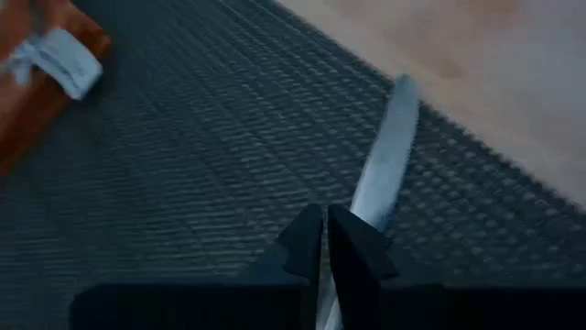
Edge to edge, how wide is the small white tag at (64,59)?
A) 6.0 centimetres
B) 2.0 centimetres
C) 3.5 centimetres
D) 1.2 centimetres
C
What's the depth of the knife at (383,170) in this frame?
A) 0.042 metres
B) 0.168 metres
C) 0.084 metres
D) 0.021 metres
B
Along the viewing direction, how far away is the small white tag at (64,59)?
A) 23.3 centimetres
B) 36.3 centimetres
A
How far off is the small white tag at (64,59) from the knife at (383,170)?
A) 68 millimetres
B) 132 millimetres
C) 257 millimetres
C
